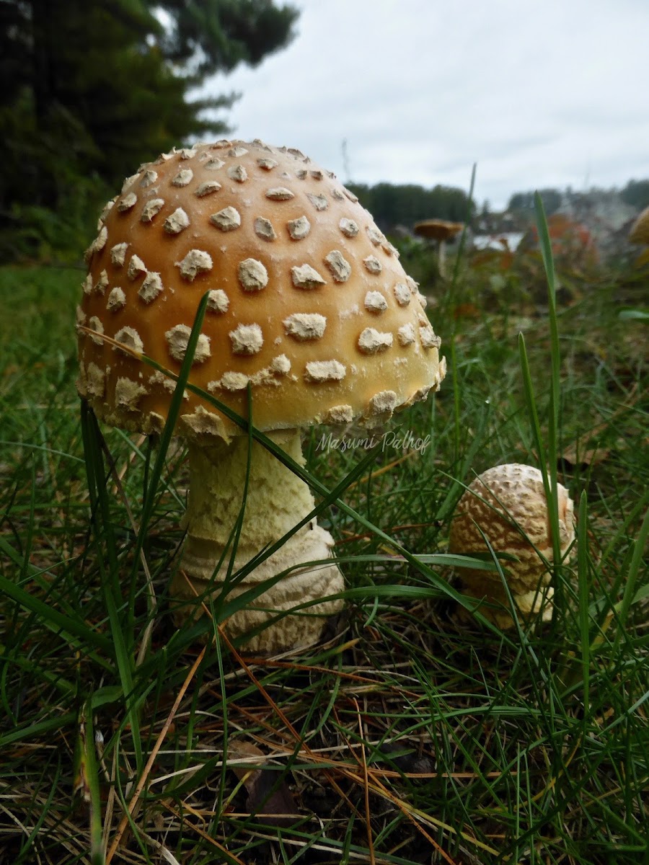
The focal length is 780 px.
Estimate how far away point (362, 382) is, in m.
0.167
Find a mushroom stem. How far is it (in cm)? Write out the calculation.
Location: (254, 535)
Edge pixels: (225, 442), (284, 648)
Size in the image = sqrt((284 - 225)^2 + (648 - 442)^2) = 214 px
Real size ≈ 5.4 cm
Depth = focal length * real size / size in the image = 780 * 5.4 / 214 = 19.7 cm
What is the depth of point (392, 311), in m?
0.173
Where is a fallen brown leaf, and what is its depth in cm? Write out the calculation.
Location: (262, 786)
Edge pixels: (233, 740), (287, 825)
Size in the image = sqrt((287 - 233)^2 + (825 - 740)^2) = 101 px
Real size ≈ 2.1 cm
Depth = focal length * real size / size in the image = 780 * 2.1 / 101 = 16.2 cm
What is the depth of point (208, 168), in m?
0.172
